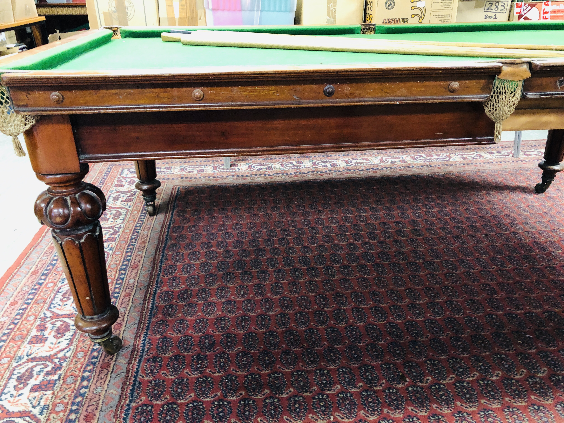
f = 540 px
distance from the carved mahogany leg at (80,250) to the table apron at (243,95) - 0.63 m.
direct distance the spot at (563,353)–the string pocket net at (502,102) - 0.81 m.
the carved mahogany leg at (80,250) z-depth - 1.52 m.
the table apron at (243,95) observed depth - 1.40 m.
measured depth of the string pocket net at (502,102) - 1.50 m.
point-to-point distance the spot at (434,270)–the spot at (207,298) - 0.88 m.
